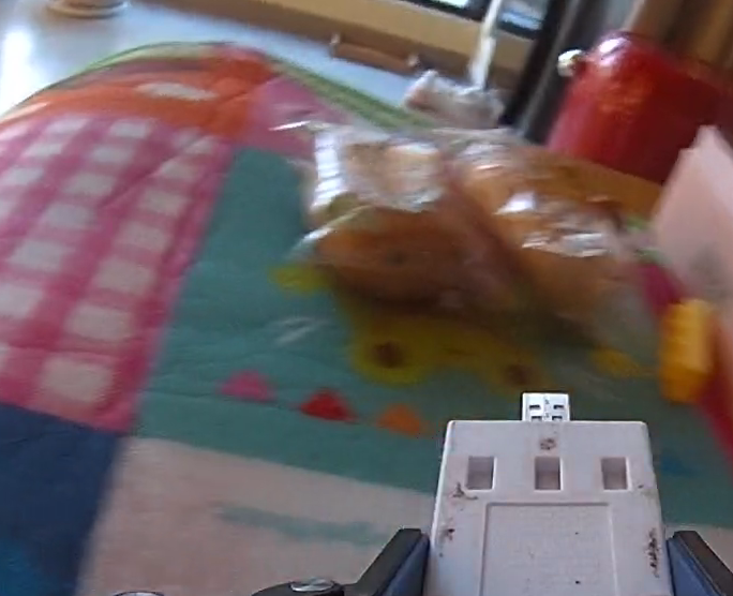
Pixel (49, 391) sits 0.203 m from the camera.
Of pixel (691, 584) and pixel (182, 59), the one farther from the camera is pixel (182, 59).
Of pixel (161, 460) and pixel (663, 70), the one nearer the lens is pixel (161, 460).
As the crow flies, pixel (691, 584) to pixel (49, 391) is 0.164 m.
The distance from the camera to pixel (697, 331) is 0.299 m.
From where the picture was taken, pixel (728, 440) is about 0.266 m away.
